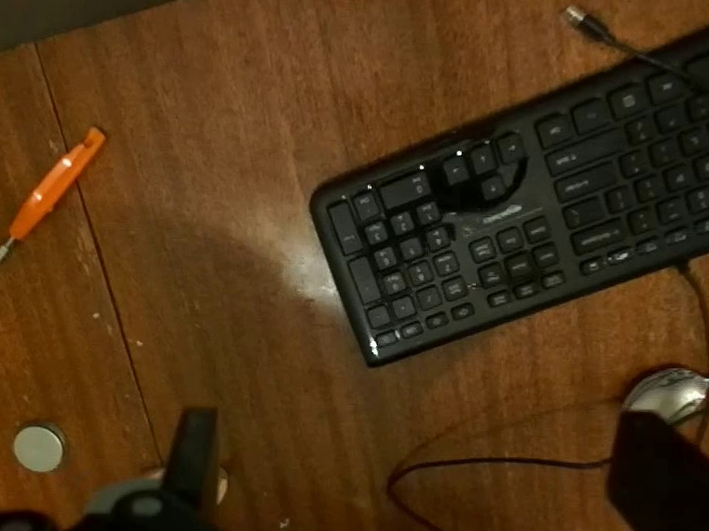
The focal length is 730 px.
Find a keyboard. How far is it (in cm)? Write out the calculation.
Location: (594, 186)
Edges: (598, 74), (665, 266)
Apparent size = √((665 - 598)² + (266 - 74)²) = 203 px
Physical size ≈ 13.8 cm
Depth = focal length · physical size / apparent size = 730 · 13.8 / 203 = 49.6 cm
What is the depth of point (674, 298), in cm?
52.7
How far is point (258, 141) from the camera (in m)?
0.519
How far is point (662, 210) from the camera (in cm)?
49.4
